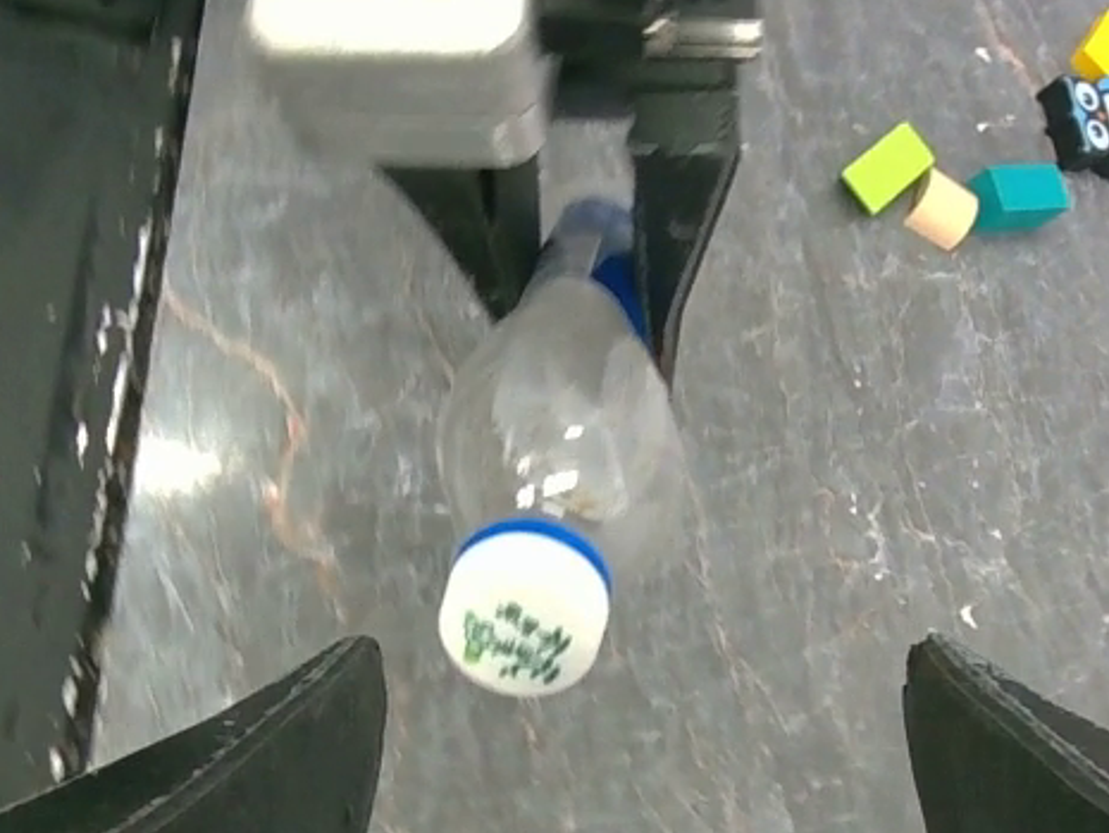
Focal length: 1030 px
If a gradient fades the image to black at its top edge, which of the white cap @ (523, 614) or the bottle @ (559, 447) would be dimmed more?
the bottle
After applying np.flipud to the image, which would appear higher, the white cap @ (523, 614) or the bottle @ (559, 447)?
the white cap
